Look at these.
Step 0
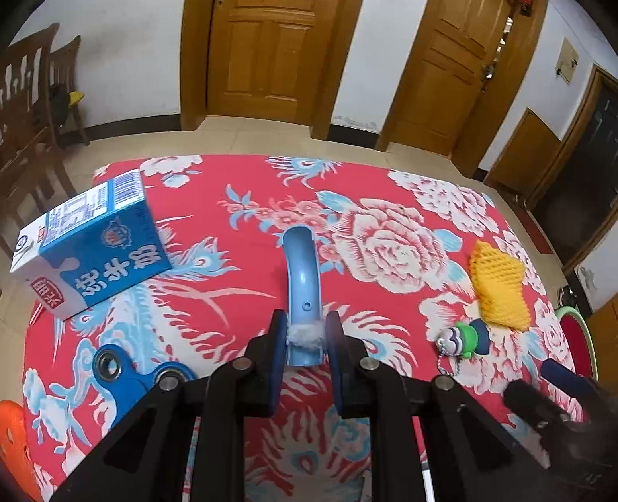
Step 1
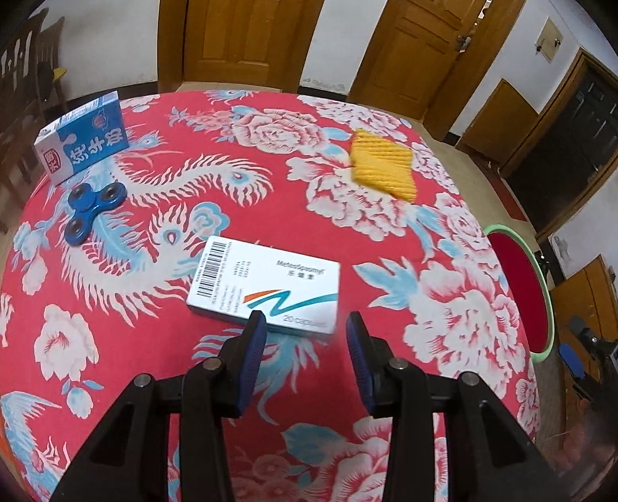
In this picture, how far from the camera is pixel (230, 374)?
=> 7.2cm
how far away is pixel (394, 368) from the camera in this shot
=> 7.3cm
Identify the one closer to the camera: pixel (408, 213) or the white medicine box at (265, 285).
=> the white medicine box at (265, 285)
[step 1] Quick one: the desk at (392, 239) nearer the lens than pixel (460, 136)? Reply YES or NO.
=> YES
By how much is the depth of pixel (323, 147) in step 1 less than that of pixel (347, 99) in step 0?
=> 103.9cm
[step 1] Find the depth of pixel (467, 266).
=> 22.3cm
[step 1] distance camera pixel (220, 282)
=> 13.6cm
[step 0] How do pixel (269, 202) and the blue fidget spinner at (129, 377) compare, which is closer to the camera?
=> the blue fidget spinner at (129, 377)
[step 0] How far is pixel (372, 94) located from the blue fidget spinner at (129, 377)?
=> 165.2cm
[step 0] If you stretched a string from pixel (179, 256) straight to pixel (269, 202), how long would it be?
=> 9.2cm
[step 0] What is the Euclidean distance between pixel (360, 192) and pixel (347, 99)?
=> 139.0cm
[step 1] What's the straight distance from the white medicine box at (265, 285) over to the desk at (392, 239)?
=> 12.9cm
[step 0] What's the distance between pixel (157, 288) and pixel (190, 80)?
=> 160.2cm
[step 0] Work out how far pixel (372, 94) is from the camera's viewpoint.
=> 127.3cm
